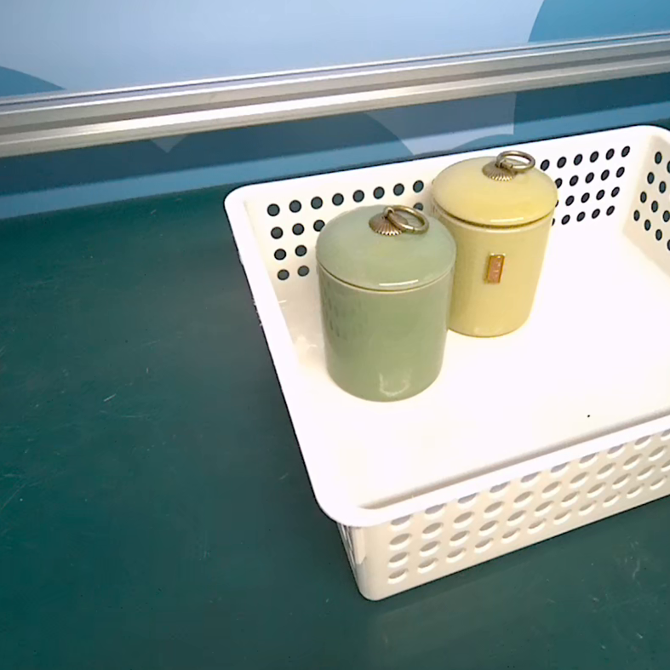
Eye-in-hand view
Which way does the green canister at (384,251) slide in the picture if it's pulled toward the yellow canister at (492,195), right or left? right
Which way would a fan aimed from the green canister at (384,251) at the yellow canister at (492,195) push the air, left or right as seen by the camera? right
